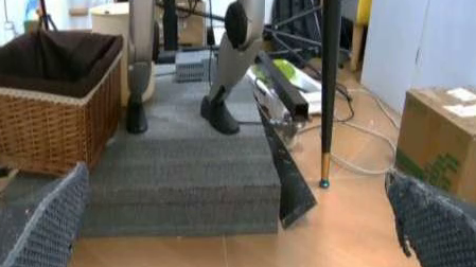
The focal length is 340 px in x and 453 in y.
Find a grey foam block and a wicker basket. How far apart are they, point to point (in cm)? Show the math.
Grey foam block: at (181, 162), depth ≈ 103.8 cm
Wicker basket: at (54, 101), depth ≈ 90.1 cm
Difference across the image ≈ 35.0 cm
Depth difference = 103.8 - 90.1 = 13.7 cm
Total distance = sqrt(difference across the image^2 + depth difference^2) = sqrt(35.0^2 + 13.7^2) = 37.6 cm
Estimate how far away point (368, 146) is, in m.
1.34
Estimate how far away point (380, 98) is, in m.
1.72
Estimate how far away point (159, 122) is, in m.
1.26
